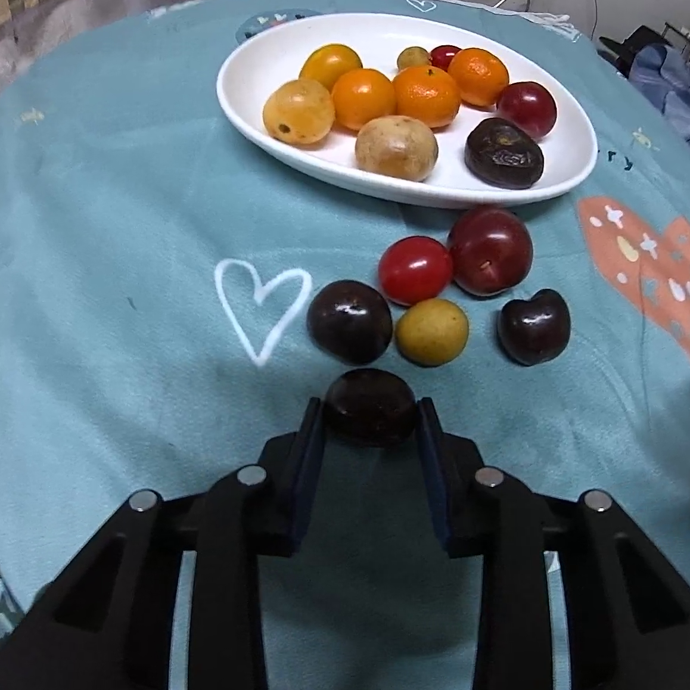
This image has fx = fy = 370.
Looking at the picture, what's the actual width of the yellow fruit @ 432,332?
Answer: 2.8 centimeters.
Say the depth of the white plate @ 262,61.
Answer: 21.0 centimeters.
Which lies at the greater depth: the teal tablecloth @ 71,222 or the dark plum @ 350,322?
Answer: The teal tablecloth.
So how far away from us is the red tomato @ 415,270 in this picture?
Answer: 13.9 centimeters.
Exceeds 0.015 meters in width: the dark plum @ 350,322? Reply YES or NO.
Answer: YES.
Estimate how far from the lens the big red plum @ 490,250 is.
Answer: 14.0 centimeters.
